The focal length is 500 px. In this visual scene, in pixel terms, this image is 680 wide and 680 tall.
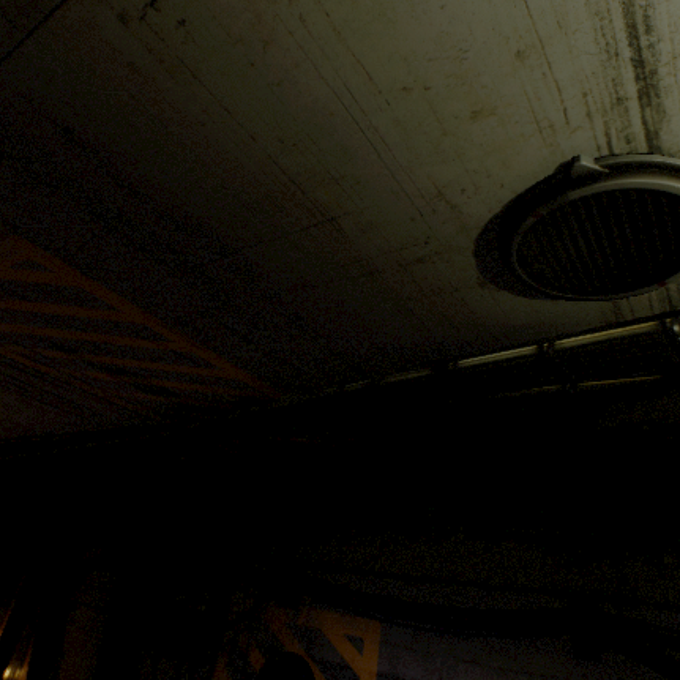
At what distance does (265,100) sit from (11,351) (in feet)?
12.5

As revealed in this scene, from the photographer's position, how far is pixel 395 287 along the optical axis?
2674 mm

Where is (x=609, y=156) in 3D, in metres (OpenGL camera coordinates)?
(0.95, 0.65, -1.74)

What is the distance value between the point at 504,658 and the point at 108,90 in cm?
492

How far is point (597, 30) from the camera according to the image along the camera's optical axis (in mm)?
1379

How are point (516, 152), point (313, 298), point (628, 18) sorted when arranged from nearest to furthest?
point (628, 18) → point (516, 152) → point (313, 298)

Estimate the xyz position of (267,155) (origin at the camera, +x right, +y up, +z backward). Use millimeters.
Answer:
(-287, 743, -1978)

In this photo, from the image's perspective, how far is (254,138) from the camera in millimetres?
1909

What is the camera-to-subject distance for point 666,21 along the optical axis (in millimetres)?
1331

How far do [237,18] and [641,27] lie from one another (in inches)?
46.0

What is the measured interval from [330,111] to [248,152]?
0.41 m

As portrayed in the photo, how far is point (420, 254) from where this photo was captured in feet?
7.85

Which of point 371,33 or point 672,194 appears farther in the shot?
point 672,194

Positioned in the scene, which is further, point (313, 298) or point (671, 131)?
point (313, 298)

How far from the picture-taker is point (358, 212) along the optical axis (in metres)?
2.19

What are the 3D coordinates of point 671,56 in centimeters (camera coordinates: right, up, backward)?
(96, 83, -141)

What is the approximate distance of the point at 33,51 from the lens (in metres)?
1.71

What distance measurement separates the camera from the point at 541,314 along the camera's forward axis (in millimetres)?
2693

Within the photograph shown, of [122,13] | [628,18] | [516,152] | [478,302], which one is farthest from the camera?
[478,302]

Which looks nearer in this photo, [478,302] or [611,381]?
[478,302]

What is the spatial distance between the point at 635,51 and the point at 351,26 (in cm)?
83

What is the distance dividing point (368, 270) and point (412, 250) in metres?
0.29

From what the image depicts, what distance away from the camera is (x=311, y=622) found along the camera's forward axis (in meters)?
5.49
